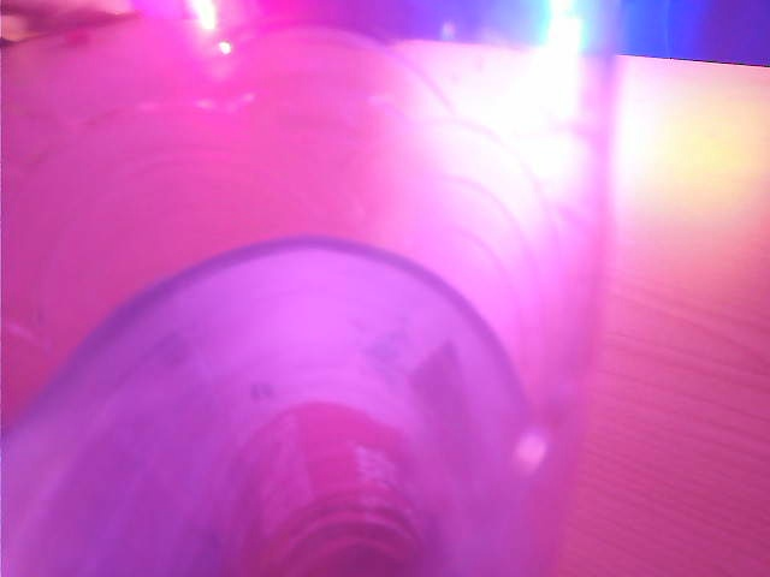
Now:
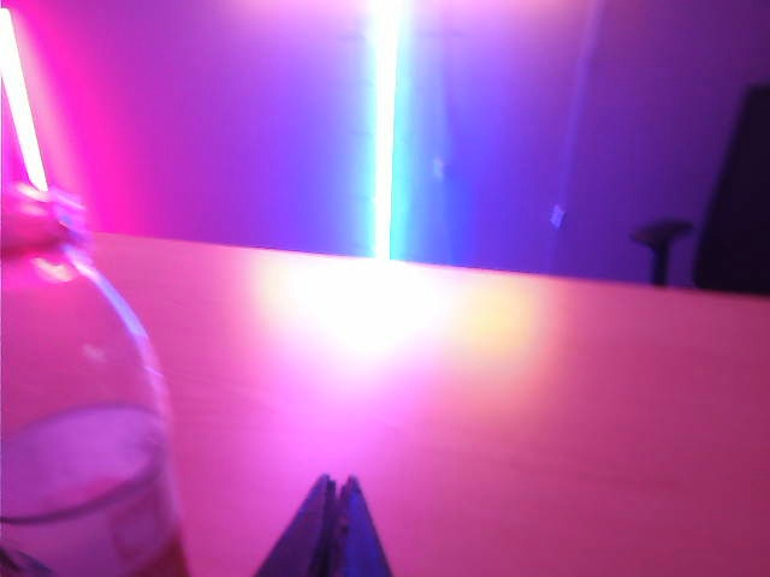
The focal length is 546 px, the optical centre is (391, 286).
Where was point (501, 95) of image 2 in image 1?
out of view
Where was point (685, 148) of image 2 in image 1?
out of view
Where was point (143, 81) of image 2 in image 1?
out of view
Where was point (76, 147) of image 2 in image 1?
out of view
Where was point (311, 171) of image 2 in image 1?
out of view
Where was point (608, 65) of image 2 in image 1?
out of view
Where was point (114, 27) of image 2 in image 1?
out of view
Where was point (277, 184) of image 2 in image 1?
out of view
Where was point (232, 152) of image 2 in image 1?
out of view
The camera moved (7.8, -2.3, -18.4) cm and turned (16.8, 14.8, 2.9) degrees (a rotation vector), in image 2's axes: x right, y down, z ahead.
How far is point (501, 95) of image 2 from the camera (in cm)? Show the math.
In image 1: out of view, so can't triangulate
Depth by eye ≈ 173.8 cm
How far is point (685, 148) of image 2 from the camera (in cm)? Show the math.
In image 1: out of view, so can't triangulate
Depth by eye ≈ 160.5 cm
